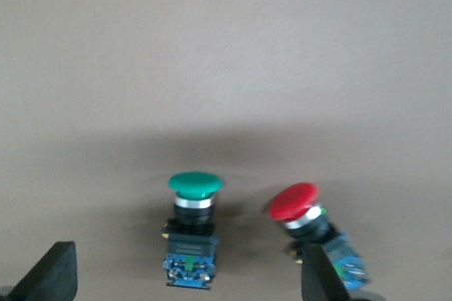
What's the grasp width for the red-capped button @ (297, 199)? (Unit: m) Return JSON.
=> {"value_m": 0.037}
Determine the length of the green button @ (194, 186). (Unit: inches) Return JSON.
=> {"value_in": 1.5}
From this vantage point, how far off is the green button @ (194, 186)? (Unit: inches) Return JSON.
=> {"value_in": 10.6}
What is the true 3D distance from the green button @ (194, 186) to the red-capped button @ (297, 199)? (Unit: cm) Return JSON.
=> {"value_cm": 7.2}
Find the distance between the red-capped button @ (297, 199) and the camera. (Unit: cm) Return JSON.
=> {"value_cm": 26.8}
